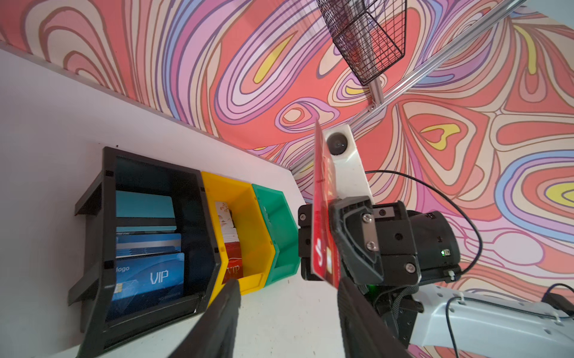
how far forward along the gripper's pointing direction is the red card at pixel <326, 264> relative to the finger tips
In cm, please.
0.8 centimeters
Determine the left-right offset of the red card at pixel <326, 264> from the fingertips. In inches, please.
0.8 inches right
